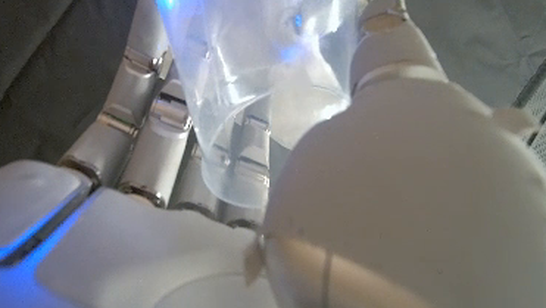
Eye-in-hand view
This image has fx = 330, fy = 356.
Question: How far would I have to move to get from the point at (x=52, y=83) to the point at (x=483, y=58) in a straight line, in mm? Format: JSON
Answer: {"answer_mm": 768}

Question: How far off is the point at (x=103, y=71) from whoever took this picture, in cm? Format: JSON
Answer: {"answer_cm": 40.7}

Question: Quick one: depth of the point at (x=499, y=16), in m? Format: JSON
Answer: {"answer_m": 0.704}

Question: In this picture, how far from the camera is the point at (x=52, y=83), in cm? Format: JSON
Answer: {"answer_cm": 38.1}

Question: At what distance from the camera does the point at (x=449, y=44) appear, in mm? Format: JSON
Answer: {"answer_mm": 671}

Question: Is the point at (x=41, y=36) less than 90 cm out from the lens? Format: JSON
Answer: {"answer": true}

